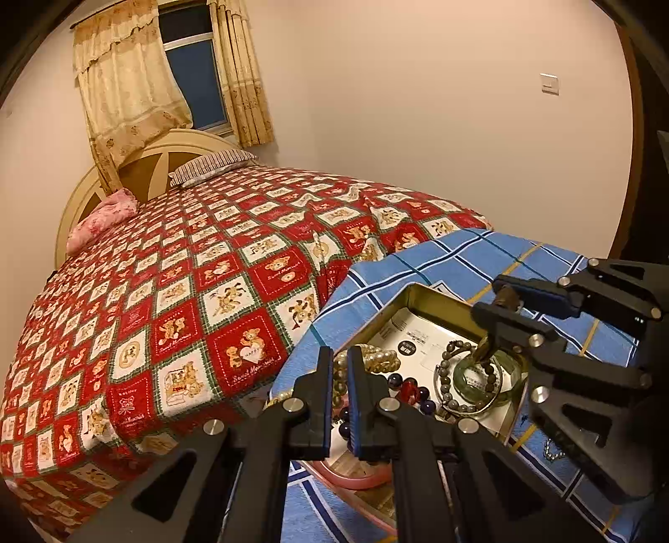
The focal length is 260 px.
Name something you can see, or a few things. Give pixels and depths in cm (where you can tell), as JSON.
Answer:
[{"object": "blue checked cloth", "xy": [418, 259], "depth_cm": 34.3}, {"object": "red patchwork quilt", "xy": [188, 284], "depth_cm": 39.8}, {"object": "gold tin box", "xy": [422, 293], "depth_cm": 25.7}, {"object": "green bangle", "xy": [508, 378]}, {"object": "grey bead bracelet", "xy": [445, 386]}, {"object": "gold bead chain", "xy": [552, 451]}]

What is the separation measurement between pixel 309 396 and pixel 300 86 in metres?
2.541

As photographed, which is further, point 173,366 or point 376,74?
point 376,74

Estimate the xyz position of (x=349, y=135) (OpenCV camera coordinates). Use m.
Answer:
(0.098, -1.177, 1.731)

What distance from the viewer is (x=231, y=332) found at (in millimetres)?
310

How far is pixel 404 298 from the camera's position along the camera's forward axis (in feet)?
0.874

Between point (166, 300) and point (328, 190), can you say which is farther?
point (328, 190)

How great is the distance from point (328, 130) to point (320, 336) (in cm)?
211.7

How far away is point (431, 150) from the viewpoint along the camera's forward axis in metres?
1.280

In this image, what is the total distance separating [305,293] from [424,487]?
1.047 feet

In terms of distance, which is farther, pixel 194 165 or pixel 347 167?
pixel 347 167

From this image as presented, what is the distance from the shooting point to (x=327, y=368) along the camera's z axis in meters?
0.101

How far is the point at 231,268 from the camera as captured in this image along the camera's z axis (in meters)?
0.413

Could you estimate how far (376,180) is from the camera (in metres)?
1.785

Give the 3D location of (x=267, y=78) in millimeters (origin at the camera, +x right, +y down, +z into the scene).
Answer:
(-594, -1789, 1596)

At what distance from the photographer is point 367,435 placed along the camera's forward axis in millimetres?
68

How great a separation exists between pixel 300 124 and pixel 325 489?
2.499m

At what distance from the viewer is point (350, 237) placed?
1.434 feet
